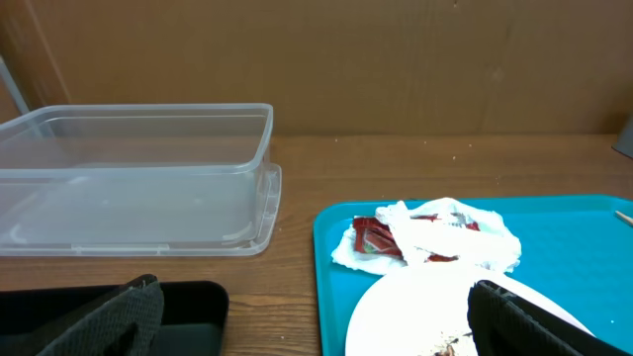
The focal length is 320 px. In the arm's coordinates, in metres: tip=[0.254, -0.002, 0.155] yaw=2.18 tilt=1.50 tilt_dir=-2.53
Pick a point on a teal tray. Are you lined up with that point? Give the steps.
Teal tray: pixel (577, 240)
Where the gripper would land if it went straight down: below the picture
Gap right in the picture ≈ 0.292 m
Gap up in the picture ≈ 0.210 m
Picture right, in the arm's axes = (cos(yaw), sin(yaw)) = (cos(2.18), sin(2.18)) = (-0.572, 0.820)
Picture up, in the arm's axes = (-sin(yaw), cos(yaw)) = (-0.820, -0.572)
Move = gap right × picture right + gap up × picture up = 0.292 × (-0.572, 0.820) + 0.210 × (-0.820, -0.572) = (-0.339, 0.119) m
Target = tip + move = (0.254, -0.002) + (-0.339, 0.119) = (-0.085, 0.117) m
Distance to move = √((-0.339)² + 0.119²) = 0.359 m
Lined up (within 0.02 m)? 0.359 ≥ 0.02, so no
